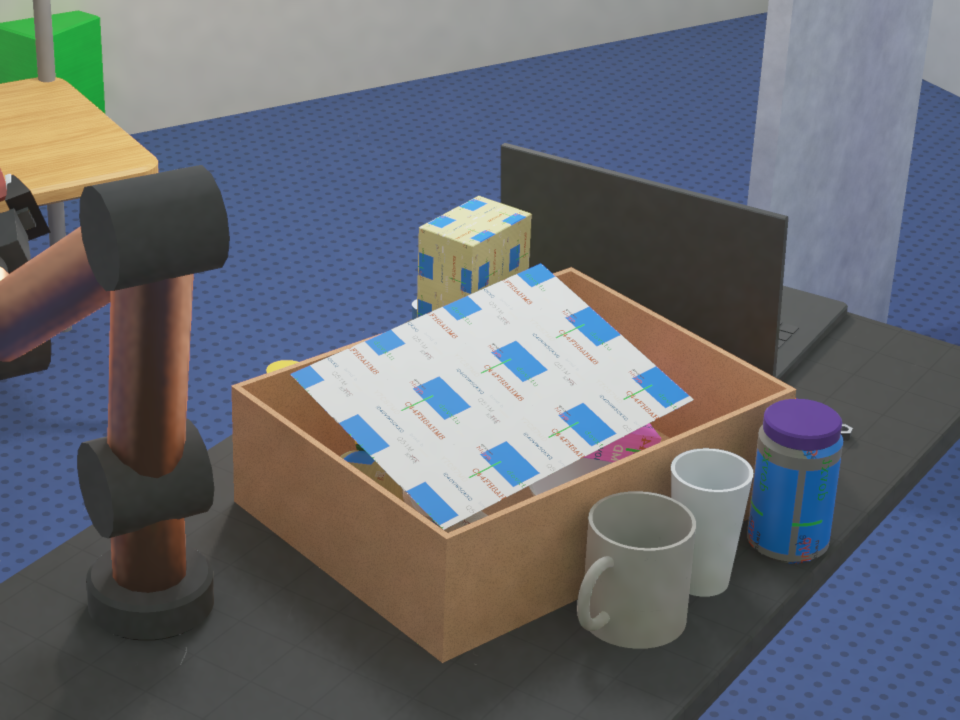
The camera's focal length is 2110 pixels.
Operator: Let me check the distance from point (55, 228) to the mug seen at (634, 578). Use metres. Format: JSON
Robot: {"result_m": 2.07}
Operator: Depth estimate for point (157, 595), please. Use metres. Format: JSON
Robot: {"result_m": 1.72}
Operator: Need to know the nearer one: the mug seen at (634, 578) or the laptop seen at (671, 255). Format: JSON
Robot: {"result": "mug"}
